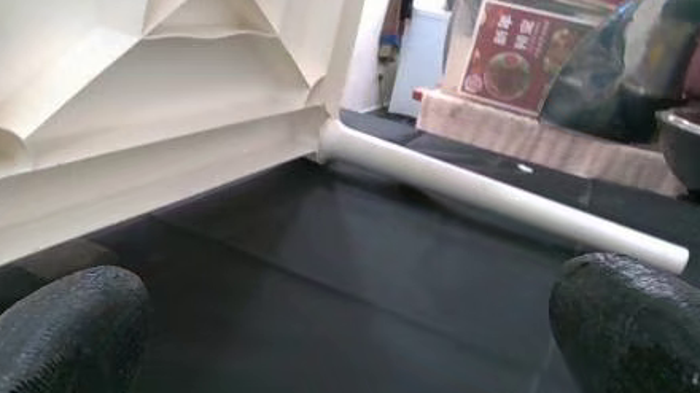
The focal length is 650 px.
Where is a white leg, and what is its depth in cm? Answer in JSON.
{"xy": [349, 145], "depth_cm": 64.9}
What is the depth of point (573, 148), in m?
1.140
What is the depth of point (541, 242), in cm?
57.6
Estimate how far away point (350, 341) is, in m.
0.373
